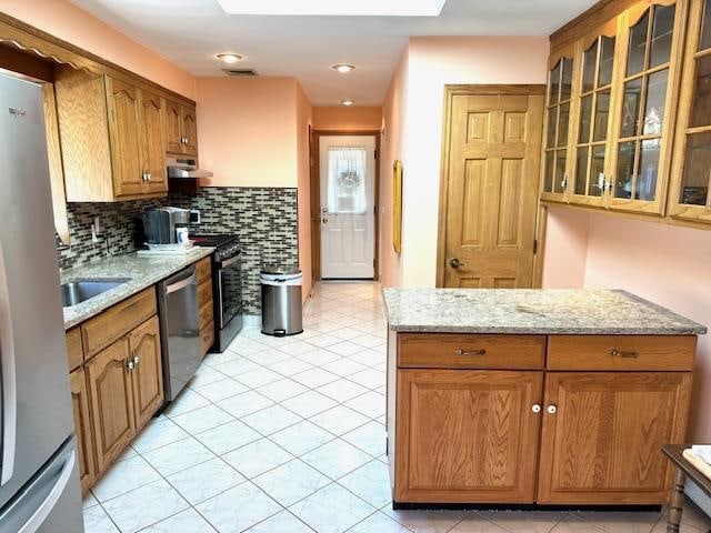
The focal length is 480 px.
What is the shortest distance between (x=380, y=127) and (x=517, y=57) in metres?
3.48

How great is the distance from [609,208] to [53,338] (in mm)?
2304

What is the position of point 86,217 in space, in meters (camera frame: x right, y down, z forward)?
(-1.75, -0.32, 3.09)

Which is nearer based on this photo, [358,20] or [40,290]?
[40,290]

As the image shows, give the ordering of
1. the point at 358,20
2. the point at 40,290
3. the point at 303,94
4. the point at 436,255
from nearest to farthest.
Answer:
the point at 40,290, the point at 358,20, the point at 436,255, the point at 303,94

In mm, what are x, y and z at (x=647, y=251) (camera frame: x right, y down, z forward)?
(1506, -77, 2463)

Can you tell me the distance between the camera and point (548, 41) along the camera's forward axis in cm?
301

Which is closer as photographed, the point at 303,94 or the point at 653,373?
the point at 653,373

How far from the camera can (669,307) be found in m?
2.29

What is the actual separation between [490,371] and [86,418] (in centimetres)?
170

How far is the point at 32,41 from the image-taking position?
2158mm

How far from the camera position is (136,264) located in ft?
10.0

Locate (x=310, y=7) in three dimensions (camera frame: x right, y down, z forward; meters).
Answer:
(-0.24, -1.40, 2.58)

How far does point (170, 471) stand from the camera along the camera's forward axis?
2.36m

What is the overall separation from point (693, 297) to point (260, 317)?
3546 mm

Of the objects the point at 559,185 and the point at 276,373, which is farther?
the point at 276,373

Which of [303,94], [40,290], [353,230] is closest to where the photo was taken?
[40,290]

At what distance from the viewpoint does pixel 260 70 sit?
13.3ft

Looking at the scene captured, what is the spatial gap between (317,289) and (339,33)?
12.4 ft

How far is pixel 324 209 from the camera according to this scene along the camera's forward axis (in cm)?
663

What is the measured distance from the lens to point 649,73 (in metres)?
1.97

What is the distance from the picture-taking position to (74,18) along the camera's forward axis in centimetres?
250

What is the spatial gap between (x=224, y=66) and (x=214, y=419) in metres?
2.75
